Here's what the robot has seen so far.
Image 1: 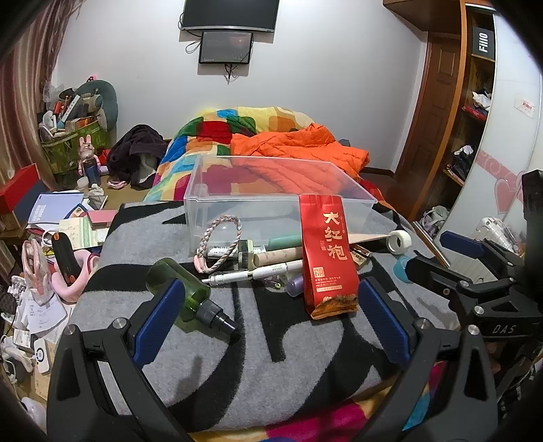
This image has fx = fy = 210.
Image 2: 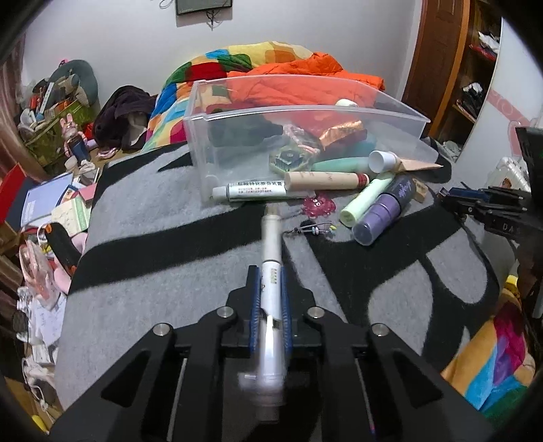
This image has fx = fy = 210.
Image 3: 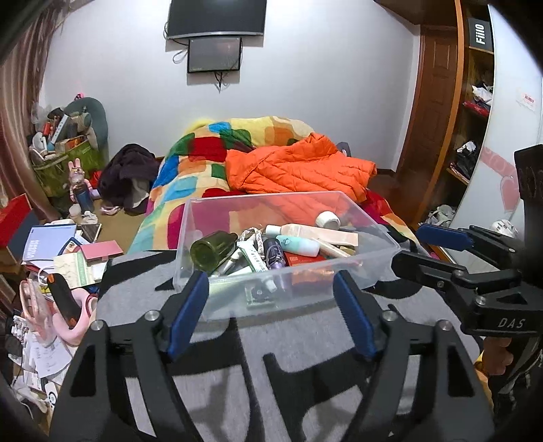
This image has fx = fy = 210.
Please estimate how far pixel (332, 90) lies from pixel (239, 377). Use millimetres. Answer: 2011
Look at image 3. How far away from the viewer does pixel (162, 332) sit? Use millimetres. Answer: 64
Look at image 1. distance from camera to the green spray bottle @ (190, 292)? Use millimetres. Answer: 156
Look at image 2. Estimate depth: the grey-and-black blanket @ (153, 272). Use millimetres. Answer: 125
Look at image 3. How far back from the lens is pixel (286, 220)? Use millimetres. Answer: 347
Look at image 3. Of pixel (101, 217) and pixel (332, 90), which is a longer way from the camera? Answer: pixel (332, 90)
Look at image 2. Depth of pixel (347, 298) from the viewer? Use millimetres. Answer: 118
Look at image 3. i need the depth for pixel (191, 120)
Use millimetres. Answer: 1472
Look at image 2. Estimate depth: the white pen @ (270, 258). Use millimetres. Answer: 123
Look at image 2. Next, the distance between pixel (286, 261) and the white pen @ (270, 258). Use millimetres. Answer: 18
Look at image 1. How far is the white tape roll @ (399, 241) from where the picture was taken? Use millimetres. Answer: 290
